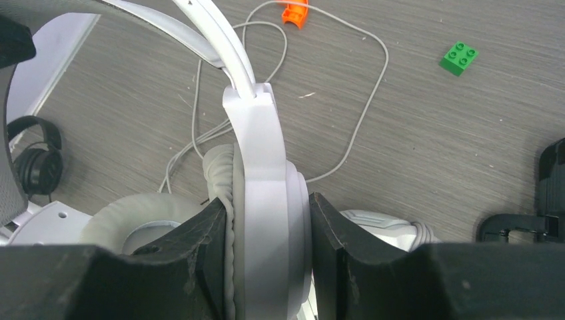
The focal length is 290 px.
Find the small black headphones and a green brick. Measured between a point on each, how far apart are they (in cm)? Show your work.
Small black headphones: pixel (38, 163), depth ≈ 40.4 cm
Green brick: pixel (462, 53), depth ≈ 38.1 cm
Gap in the image plane ≈ 60.4 cm
Depth gap = 40.4 − 38.1 = 2.3 cm
Straight-line distance = √(gap in the image plane² + depth gap²) = √(60.4² + 2.3²) = 60.4 cm
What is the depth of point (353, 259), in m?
0.060
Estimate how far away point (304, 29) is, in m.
0.452
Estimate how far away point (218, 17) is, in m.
0.101
